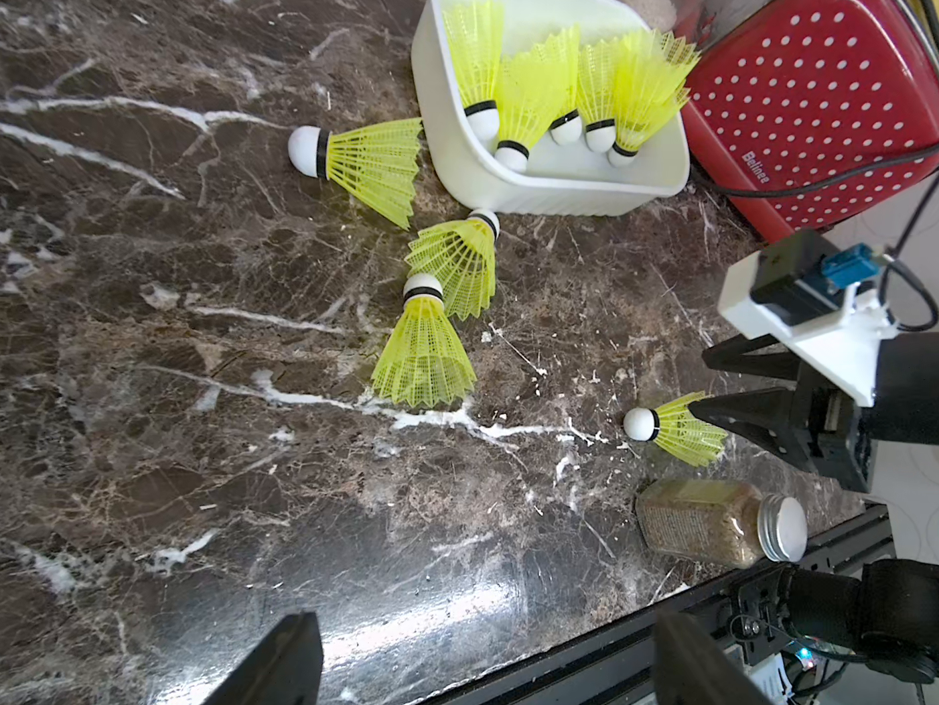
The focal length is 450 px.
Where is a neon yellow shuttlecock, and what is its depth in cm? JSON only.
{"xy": [364, 157], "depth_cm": 26.9}
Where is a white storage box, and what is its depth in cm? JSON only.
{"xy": [564, 4], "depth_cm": 35.8}
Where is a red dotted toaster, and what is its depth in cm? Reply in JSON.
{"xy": [819, 90], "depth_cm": 42.1}
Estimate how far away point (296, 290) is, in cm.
27.5
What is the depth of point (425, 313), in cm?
28.2
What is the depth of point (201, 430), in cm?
24.0
